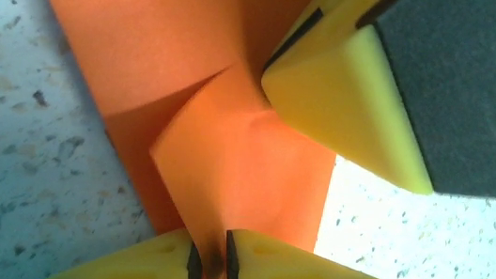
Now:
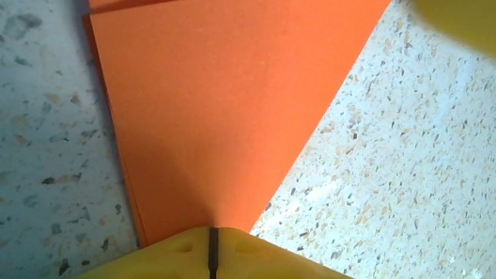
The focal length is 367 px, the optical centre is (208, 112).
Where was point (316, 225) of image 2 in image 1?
[372, 250]
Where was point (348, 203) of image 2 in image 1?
[404, 221]
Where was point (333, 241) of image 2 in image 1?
[396, 261]
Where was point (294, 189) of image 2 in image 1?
[339, 220]
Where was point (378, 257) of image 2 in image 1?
[455, 269]
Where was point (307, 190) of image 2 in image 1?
[354, 218]
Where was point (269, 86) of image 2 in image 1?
[289, 137]
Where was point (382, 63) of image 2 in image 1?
hidden
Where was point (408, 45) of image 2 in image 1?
hidden
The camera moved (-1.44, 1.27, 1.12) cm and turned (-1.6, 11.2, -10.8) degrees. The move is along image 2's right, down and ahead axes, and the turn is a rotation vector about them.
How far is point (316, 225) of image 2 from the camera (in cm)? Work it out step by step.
Match in image 1: (372, 250)
Lens distortion: small
Without the rotation = (372, 250) rotated by (1.6, -11.2, 10.8) degrees = (266, 251)
Parallax in x = 266 - 316 = -50 px
Pixels from centre = 266 - 208 = 58 px
Depth = (focal length * move right - pixels from centre * move ahead) / parallax = (367 * (-1.44) - 58 * 1.12) / (-50) = (-528.48 - 64.96) / (-50) = -593.44 / (-50) = 11.9 cm
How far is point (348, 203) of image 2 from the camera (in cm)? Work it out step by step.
Match in image 1: (404, 221)
Lens distortion: small
Without the rotation = (404, 221) rotated by (1.6, -11.2, 10.8) degrees = (298, 228)
Parallax in x = 298 - 348 = -50 px
Pixels from centre = 298 - 208 = 90 px
Depth = (focal length * move right - pixels from centre * move ahead) / parallax = (367 * (-1.44) - 90 * 1.12) / (-50) = (-528.48 - 100.8) / (-50) = -629.28 / (-50) = 12.6 cm
